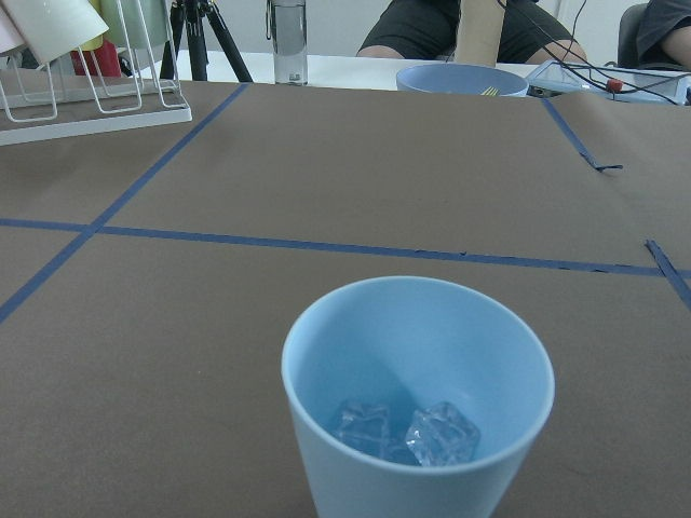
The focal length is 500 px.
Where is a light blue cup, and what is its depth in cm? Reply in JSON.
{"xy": [408, 344], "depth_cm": 18.7}
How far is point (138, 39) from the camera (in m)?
0.540
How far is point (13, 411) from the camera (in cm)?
23.2
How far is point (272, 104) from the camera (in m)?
0.627
